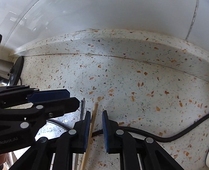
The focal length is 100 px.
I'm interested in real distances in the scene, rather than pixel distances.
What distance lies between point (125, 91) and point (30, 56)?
36.5 centimetres

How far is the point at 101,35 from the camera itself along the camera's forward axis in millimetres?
110

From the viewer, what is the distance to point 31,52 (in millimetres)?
230

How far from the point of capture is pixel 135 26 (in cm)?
8.9

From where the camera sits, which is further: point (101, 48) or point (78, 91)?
point (78, 91)

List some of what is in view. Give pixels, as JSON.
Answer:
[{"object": "cord", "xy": [169, 138]}]

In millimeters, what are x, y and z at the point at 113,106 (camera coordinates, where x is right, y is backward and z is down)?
(12, -129, 30)

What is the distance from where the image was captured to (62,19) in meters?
0.101

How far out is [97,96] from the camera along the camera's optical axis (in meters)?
0.141

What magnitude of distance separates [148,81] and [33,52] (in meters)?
0.317

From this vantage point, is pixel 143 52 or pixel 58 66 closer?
pixel 143 52

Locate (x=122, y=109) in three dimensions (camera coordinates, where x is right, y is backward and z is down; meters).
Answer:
(0.024, -0.124, 0.032)

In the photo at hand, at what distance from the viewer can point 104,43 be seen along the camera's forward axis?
11.9 cm

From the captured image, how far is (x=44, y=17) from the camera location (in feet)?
0.315

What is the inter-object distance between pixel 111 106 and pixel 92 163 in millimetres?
96

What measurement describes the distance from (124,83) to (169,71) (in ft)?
0.226

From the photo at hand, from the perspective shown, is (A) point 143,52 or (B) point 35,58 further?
(B) point 35,58

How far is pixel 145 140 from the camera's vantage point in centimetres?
6.5
